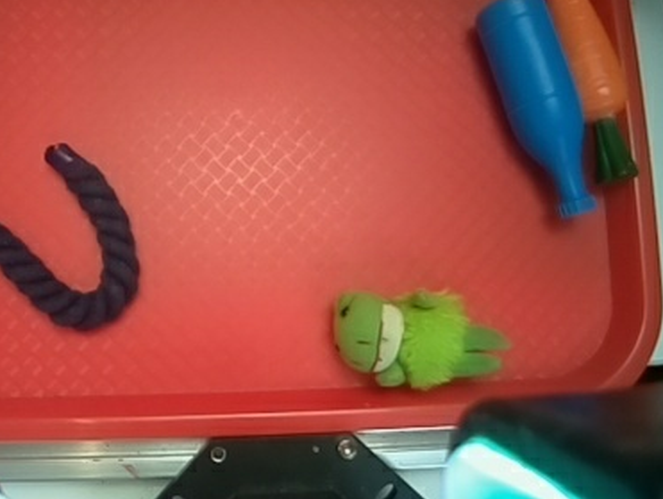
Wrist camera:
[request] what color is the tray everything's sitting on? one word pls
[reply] Red
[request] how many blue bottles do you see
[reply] There is one blue bottle.
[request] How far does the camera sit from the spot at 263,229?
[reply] 29.0cm
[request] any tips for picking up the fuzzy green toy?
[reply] Grip it gently around its fuzzy middle, since it looks soft and will squash a bit.
